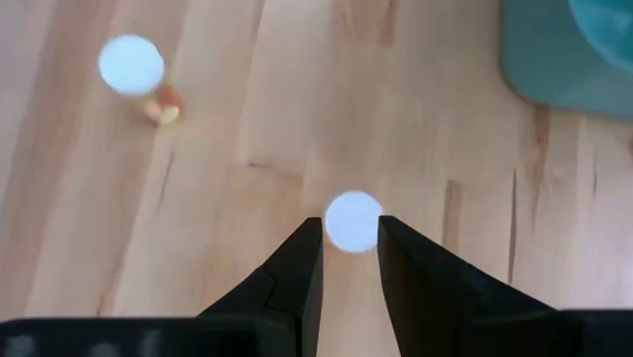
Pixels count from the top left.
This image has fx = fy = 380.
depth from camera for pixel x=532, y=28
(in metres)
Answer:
0.198
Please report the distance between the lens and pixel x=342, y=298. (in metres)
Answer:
0.210
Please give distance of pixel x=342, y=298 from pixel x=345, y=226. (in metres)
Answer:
0.067
